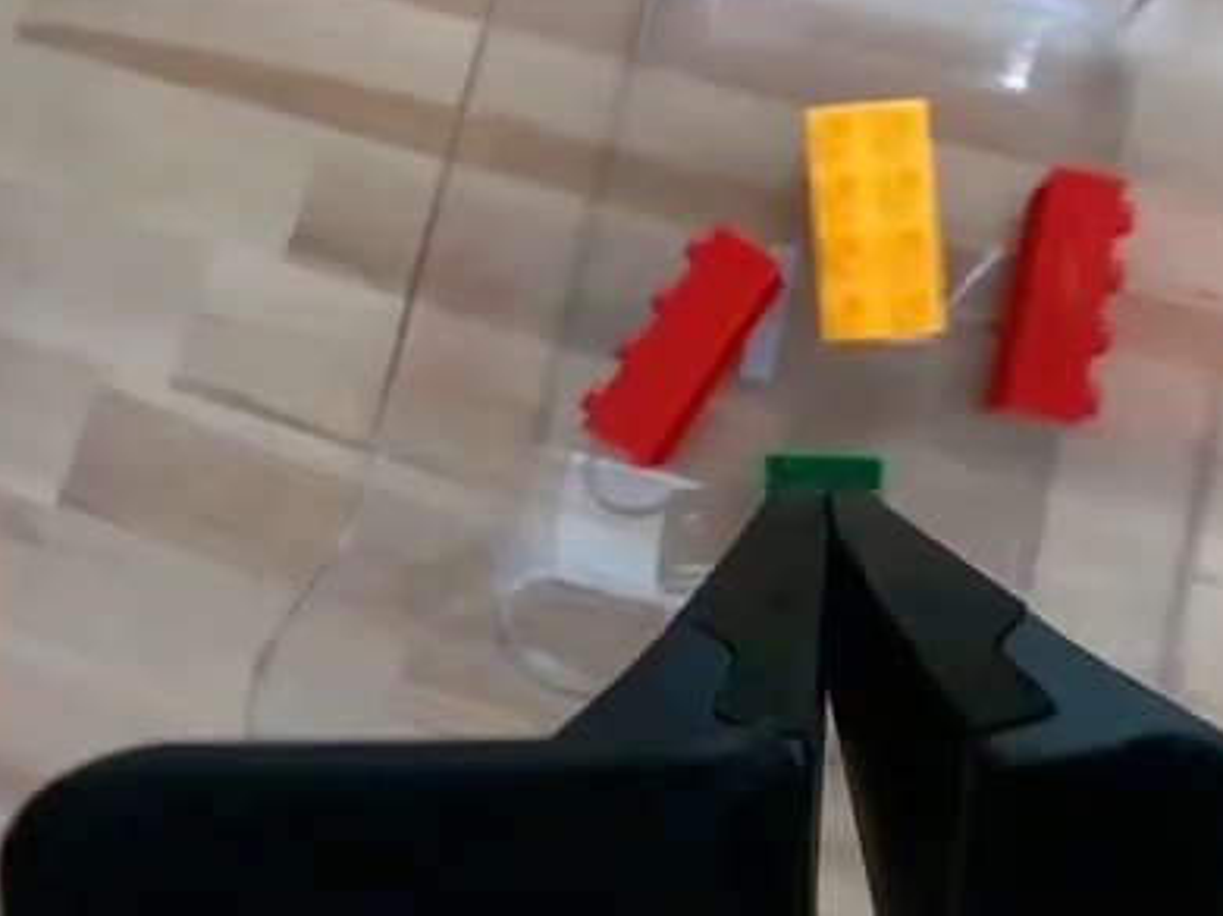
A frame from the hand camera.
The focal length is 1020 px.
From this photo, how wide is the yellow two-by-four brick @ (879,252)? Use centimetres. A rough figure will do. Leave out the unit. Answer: 3
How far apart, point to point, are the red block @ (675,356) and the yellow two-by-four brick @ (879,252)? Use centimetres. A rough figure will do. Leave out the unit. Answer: 6
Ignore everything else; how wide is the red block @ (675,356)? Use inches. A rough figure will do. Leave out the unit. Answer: 1
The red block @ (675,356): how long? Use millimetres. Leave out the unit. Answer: 64
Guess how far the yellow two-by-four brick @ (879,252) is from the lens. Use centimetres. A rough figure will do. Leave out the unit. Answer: 27
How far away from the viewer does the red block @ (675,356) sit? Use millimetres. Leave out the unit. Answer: 265
